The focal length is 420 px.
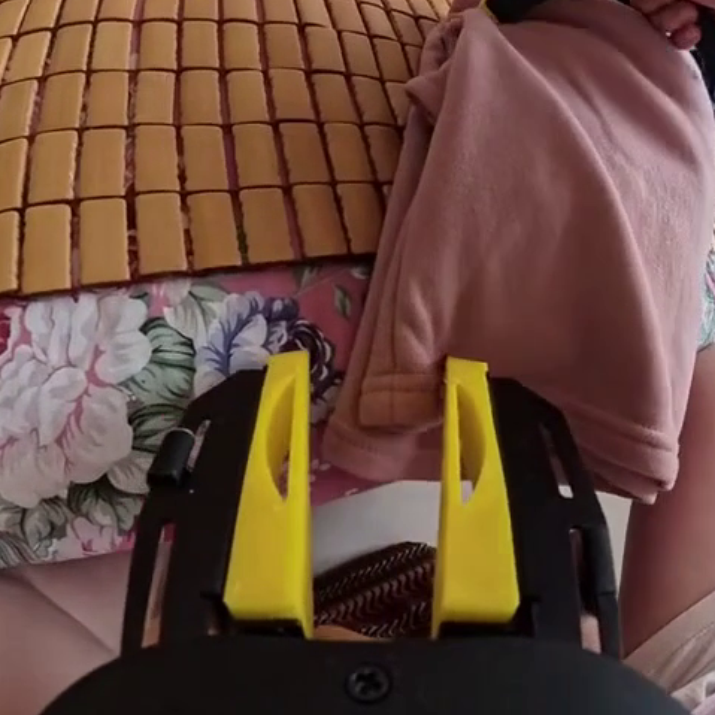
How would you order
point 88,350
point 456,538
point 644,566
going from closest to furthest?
point 456,538
point 88,350
point 644,566

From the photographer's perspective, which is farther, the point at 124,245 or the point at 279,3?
the point at 279,3

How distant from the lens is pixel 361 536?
2.252 feet

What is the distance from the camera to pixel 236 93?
191mm

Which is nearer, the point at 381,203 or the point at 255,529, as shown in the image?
the point at 255,529

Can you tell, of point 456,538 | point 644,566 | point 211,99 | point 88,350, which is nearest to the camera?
point 456,538

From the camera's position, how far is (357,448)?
16.8 cm

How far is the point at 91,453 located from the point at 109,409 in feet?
0.06

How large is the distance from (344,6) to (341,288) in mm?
213

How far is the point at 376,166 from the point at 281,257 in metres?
0.08

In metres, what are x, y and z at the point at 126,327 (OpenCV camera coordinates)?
(-0.094, -0.012, 0.157)

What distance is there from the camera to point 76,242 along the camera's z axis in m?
0.15

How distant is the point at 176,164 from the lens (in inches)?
6.86

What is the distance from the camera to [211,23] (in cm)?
19.1

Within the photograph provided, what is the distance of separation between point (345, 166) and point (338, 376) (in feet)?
0.35

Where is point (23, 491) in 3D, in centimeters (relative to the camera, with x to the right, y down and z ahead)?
(-13.6, 5.4, 13.4)

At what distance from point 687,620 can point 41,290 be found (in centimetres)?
42.2

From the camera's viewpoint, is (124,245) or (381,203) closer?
(124,245)

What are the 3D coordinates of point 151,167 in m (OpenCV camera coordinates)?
(-0.095, -0.086, 0.169)

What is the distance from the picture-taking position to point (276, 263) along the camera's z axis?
183 mm

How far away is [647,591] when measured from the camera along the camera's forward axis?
0.25 meters

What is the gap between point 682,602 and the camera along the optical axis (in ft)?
0.72

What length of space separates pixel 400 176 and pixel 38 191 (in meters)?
0.17
